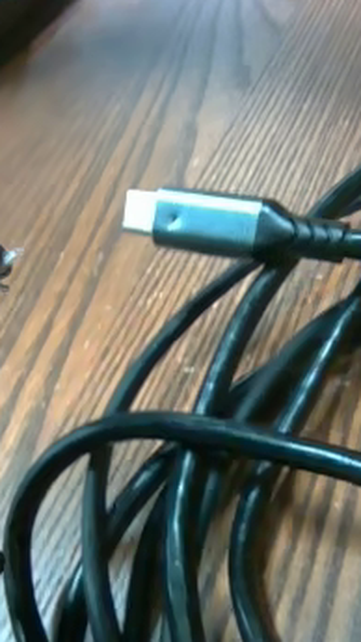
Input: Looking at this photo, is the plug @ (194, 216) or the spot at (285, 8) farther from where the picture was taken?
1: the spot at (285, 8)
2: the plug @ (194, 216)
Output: 1
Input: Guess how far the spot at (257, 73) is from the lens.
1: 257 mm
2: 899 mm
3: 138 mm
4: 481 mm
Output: 1
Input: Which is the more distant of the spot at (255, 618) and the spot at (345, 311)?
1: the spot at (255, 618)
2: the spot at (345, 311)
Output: 2
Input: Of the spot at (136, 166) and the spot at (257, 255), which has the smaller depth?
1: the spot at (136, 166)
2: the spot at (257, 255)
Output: 2
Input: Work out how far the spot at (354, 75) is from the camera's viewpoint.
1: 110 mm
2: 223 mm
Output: 2
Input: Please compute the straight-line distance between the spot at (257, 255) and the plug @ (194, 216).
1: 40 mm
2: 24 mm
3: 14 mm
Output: 3
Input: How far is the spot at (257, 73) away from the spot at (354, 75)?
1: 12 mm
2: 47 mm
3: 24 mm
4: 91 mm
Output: 2
